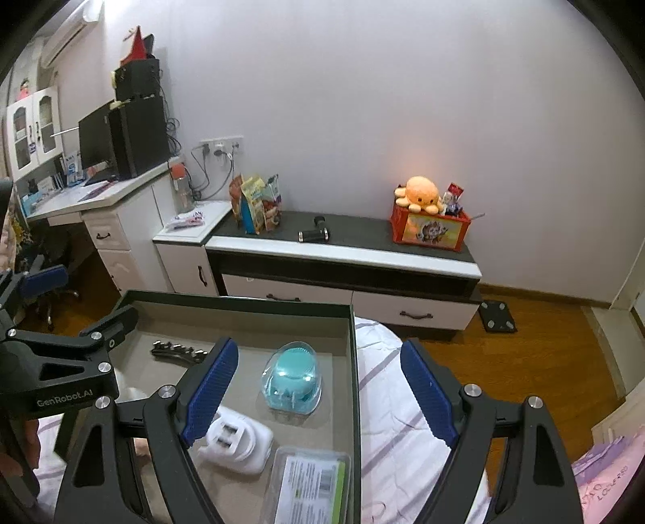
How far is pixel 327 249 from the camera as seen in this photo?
0.952 metres

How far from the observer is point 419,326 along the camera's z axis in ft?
3.554

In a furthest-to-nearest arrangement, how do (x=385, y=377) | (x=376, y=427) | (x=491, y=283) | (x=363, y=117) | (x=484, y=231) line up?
(x=491, y=283) > (x=484, y=231) > (x=363, y=117) > (x=385, y=377) > (x=376, y=427)

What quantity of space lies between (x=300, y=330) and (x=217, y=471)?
172mm

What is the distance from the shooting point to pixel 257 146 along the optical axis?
102.1 centimetres

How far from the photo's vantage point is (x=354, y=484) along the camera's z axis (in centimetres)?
12.3

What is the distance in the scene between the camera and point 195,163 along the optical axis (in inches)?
42.92

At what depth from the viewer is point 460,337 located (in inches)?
42.97

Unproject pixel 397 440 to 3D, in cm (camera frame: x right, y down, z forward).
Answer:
(7.3, 15.0, 18.3)

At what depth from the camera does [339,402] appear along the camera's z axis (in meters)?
0.213

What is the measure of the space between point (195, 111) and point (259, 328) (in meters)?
1.205

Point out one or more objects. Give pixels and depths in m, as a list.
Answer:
- label [311, 484]: 0.132 m
- white plug adapter [238, 443]: 0.137 m
- clip [177, 349]: 0.235 m
- box [351, 363]: 0.206 m

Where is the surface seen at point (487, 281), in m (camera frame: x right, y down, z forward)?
(1.060, 0.030, 1.294)

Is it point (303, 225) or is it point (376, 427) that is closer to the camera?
point (376, 427)

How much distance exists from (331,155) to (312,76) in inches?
14.93

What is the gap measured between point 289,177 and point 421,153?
0.621 meters

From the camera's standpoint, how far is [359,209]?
116.4cm

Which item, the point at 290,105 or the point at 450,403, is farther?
the point at 290,105
